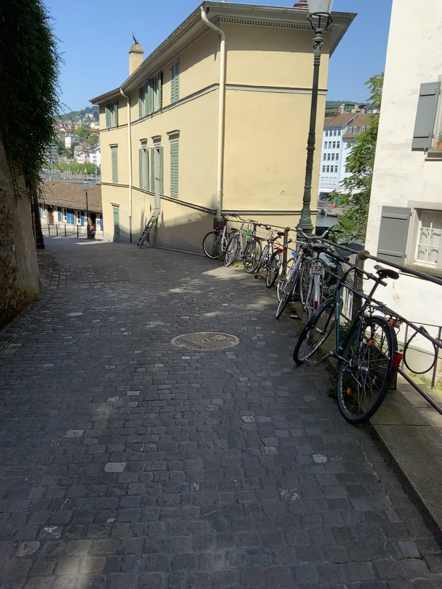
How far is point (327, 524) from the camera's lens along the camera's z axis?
7.09ft

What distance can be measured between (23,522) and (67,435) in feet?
2.69

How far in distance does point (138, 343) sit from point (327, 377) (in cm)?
195

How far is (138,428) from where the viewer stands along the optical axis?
3.09 m

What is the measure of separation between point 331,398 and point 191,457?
1257mm

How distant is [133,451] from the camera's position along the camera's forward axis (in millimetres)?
2812

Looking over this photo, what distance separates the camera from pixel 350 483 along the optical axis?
247cm

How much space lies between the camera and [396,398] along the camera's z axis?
338 centimetres

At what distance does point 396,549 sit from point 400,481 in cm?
52

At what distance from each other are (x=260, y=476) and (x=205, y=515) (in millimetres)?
420

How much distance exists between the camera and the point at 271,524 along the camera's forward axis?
2.17m

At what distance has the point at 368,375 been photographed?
311 centimetres

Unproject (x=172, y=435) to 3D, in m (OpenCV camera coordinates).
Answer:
(-0.30, 0.87, 3.01)

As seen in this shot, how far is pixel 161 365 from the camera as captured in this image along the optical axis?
167 inches

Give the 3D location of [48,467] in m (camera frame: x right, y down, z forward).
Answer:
(-0.94, 0.94, 2.65)

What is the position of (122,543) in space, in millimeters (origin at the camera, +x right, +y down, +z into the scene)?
(-420, 1052, 2066)

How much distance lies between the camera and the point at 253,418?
10.6ft
